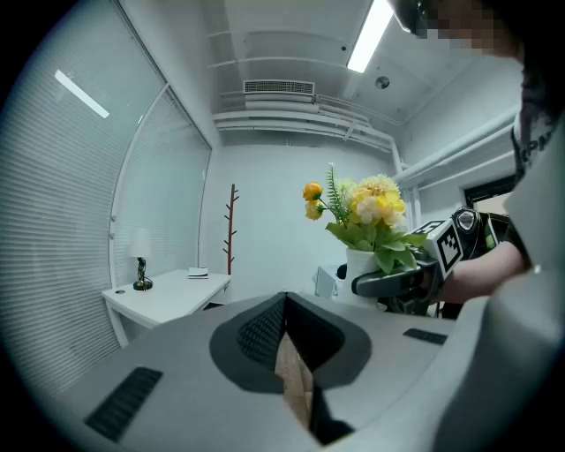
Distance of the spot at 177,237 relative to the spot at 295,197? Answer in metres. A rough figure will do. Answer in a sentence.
The 3D distance between the spot at 295,197 and the spot at 177,237 comes to 1.2 meters.
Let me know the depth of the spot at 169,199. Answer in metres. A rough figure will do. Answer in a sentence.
The estimated depth of the spot at 169,199 from the camera is 0.8 meters.
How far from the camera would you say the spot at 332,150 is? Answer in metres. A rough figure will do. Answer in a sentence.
The depth of the spot at 332,150 is 1.5 meters.
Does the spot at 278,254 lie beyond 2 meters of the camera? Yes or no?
No
